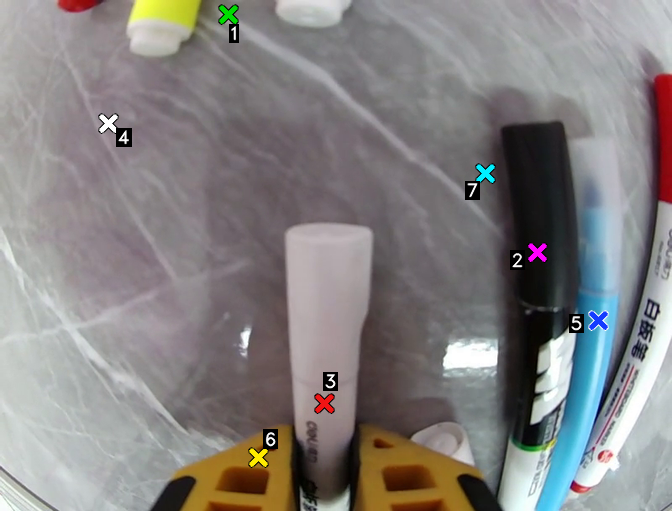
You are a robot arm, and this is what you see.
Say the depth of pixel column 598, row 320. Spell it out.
sixty-four millimetres
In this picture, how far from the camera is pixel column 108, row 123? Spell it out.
seventy millimetres
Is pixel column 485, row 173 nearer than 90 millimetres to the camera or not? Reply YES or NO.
YES
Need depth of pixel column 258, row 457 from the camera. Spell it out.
seventy-one millimetres
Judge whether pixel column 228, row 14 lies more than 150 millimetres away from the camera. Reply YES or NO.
NO
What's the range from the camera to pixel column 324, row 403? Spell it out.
seventy-one millimetres
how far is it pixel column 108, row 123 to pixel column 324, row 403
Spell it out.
eighty-six millimetres
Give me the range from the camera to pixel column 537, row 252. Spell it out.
sixty-two millimetres
